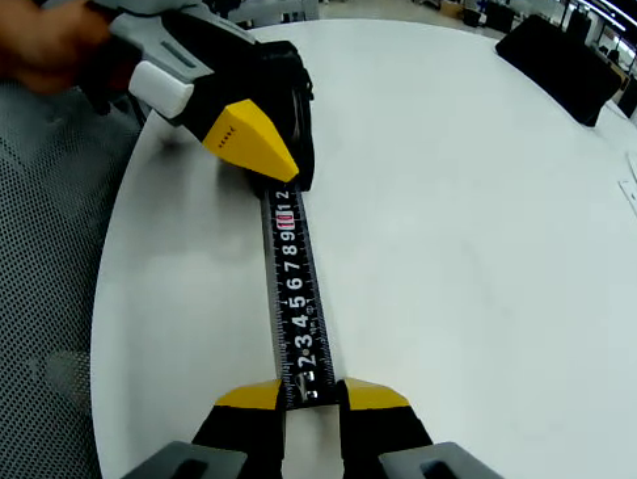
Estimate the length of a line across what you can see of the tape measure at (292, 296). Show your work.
True span ≈ 2.4 cm
Endpoints: (270, 301), (319, 292)
Span in the image = √((319 − 270)² + (301 − 292)²) = 50 px
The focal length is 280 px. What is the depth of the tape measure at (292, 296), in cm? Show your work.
Depth = focal length × true span ÷ span in the image = 280 × 2.4 ÷ 50 = 13.4 cm
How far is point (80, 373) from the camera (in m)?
0.13
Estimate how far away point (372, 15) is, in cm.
208.8
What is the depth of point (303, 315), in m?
0.13
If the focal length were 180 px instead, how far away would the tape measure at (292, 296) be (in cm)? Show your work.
Depth = focal length × true span ÷ span in the image = 180 × 2.4 ÷ 50 = 8.6 cm
